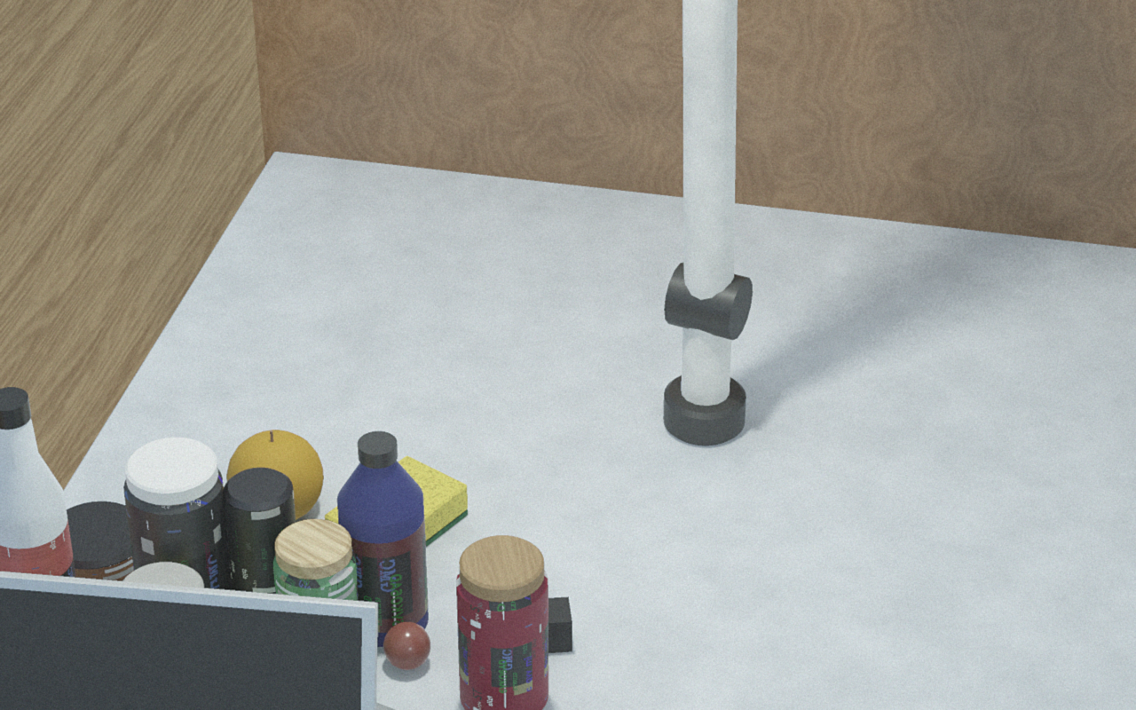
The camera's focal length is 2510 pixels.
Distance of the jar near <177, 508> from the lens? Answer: 6.1 feet
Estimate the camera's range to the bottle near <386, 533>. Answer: 6.2 feet
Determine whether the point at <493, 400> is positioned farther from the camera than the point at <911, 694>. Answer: Yes
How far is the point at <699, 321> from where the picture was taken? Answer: 6.9 feet
